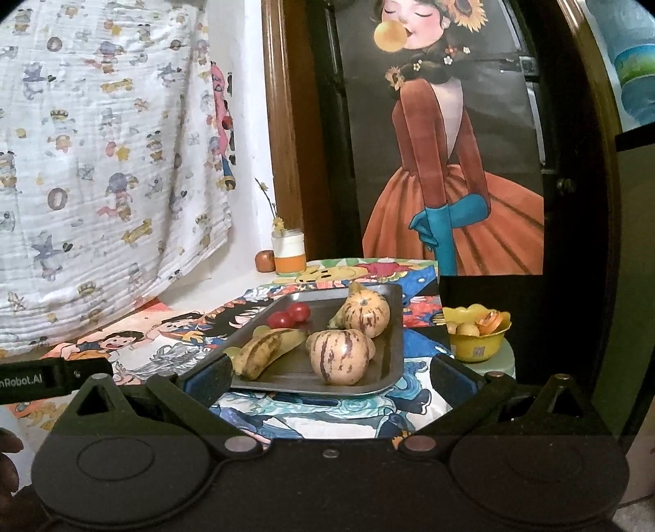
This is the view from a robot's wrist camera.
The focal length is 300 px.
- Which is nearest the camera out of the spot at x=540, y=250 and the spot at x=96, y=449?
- the spot at x=96, y=449
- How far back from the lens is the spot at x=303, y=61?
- 80.3 cm
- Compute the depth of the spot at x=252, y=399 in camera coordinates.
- 24.8 cm
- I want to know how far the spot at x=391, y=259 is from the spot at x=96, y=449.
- 76.0 cm
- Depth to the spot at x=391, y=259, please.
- 76.8 cm
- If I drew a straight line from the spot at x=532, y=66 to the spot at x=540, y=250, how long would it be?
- 61.1 cm
